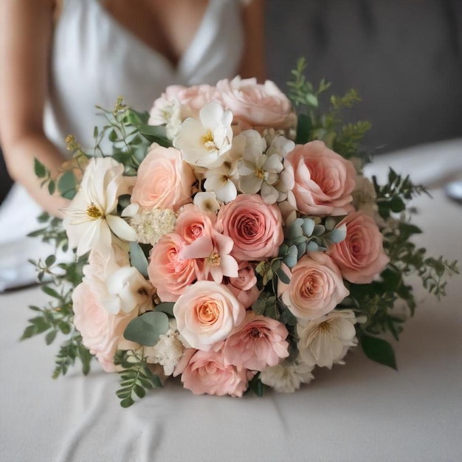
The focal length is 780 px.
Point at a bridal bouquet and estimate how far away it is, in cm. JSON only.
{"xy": [229, 243], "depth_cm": 63.2}
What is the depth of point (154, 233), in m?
0.65
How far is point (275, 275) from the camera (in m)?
0.66
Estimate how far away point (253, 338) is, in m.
0.67
